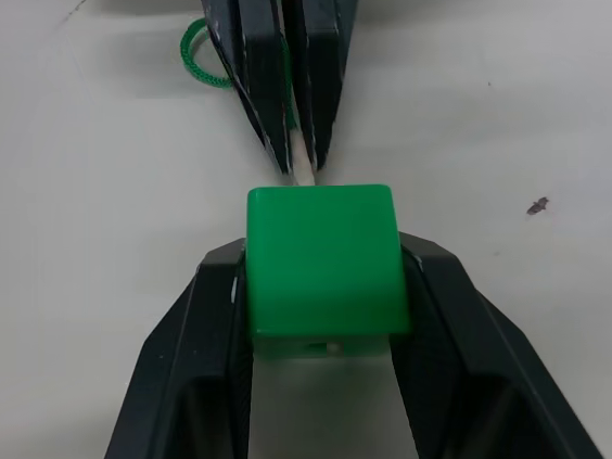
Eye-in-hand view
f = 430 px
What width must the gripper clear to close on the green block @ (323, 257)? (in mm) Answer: 27 mm
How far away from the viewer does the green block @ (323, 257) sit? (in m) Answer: 0.074 m
